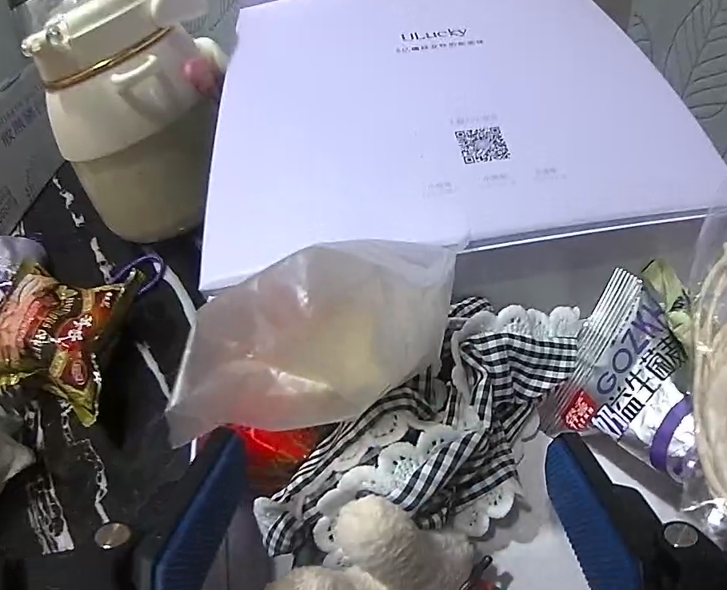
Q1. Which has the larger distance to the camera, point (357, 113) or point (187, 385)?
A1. point (357, 113)

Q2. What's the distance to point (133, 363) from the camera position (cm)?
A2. ~23.2 centimeters

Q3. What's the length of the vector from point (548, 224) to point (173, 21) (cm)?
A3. ~20.6 centimeters

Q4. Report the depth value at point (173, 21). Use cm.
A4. ~21.2 centimeters

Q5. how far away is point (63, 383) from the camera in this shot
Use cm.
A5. ~19.9 centimeters

